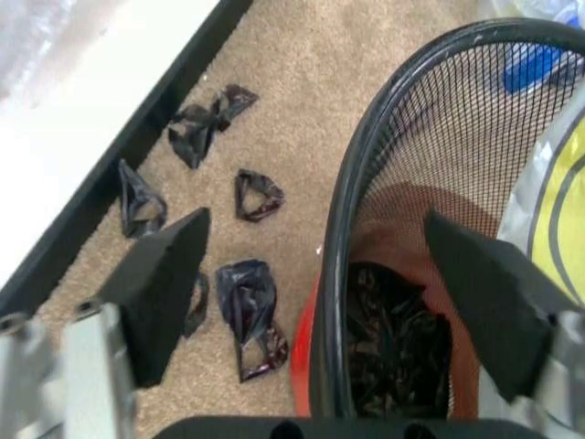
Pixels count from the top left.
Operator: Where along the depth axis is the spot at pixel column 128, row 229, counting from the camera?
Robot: 46.0 cm
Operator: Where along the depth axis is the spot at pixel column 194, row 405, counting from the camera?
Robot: 40.2 cm
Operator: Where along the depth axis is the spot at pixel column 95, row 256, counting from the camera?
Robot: 44.7 cm
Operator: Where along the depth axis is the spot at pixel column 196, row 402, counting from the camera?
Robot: 40.4 cm
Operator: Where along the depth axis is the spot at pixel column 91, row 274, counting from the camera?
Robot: 43.3 cm
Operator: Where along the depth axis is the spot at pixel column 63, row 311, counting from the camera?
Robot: 40.0 cm
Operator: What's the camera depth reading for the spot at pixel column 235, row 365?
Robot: 42.9 cm
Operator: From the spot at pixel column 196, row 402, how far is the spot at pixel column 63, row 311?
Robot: 20.3 cm
